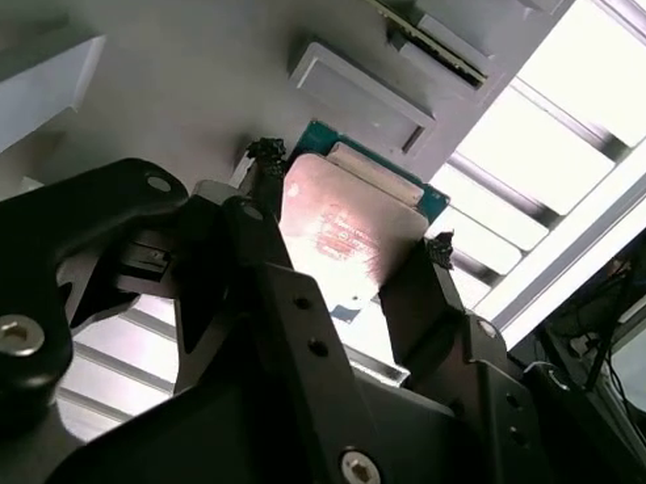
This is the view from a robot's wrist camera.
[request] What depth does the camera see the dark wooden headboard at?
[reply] Dark wooden headboard not found
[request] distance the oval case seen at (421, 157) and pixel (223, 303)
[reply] Not in view
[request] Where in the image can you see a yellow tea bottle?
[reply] Can't see any yellow tea bottle
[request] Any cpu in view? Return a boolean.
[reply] True
